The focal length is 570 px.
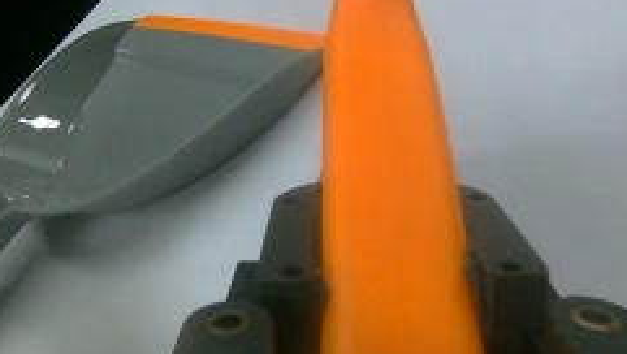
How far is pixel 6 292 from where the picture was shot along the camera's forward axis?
10.87 inches

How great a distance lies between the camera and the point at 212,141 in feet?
0.781

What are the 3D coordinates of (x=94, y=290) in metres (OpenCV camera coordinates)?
(-0.095, 0.050, 0.248)

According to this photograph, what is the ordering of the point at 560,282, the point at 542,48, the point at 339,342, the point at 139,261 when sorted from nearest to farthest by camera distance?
the point at 339,342 < the point at 560,282 < the point at 542,48 < the point at 139,261

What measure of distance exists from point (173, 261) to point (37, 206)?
0.069 m

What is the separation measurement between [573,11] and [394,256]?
0.182m

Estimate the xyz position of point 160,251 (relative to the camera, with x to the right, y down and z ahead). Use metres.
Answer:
(-0.066, 0.032, 0.243)

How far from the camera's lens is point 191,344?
66 mm

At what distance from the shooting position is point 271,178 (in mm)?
237

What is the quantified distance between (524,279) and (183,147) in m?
0.178

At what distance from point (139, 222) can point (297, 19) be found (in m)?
0.132

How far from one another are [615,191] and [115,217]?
8.41 inches

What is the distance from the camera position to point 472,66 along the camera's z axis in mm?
222

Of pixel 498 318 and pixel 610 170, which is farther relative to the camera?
pixel 610 170

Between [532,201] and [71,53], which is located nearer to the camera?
[532,201]

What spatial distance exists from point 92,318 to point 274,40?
15.7 centimetres

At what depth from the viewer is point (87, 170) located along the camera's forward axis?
30.3 centimetres

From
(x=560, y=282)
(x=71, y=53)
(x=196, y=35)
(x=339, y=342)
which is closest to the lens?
(x=339, y=342)

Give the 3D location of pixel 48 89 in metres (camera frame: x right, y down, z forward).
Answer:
(-0.158, -0.052, 0.343)

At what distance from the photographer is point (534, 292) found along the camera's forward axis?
7.3 cm

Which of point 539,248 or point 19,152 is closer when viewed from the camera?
point 539,248

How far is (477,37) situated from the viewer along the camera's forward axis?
231mm

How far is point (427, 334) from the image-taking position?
71 millimetres
